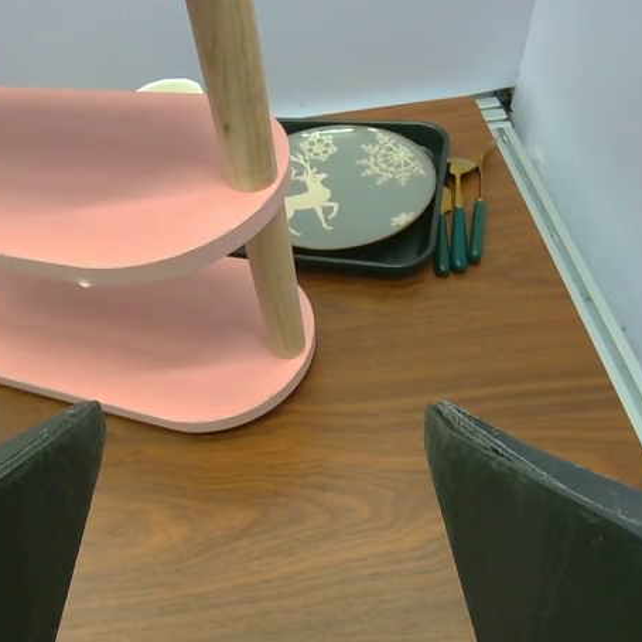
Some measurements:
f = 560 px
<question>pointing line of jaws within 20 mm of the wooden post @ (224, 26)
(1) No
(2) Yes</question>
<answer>(1)</answer>
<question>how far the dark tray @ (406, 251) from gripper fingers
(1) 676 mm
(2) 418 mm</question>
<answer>(2)</answer>
